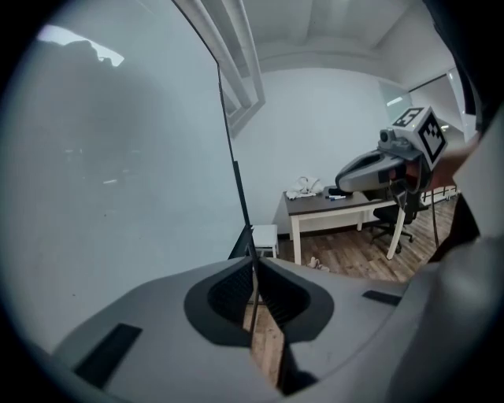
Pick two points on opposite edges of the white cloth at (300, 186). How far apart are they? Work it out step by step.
Real size ≈ 37.4 cm
Edge pixels: (289, 189), (321, 183)
Size in the image = √((321 - 289)² + (189 - 183)²) = 33 px
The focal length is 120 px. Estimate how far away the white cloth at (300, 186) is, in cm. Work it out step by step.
Distance from the camera = focal length × real size / size in the image = 120 × 37.4 / 33 = 136.0 cm
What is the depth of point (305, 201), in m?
1.093
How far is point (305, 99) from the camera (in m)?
1.243
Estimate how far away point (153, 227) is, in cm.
14.0
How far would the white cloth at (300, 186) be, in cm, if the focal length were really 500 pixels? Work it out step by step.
Distance from the camera = focal length × real size / size in the image = 500 × 37.4 / 33 = 566.7 cm
